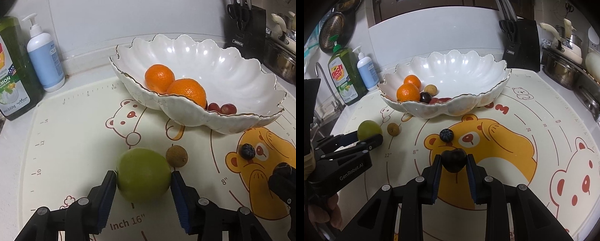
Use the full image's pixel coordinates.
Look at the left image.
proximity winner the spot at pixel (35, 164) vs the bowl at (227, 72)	The spot at pixel (35, 164)
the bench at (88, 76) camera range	30.1 centimeters
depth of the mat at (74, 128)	18.9 centimeters
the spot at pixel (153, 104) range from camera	15.4 centimeters
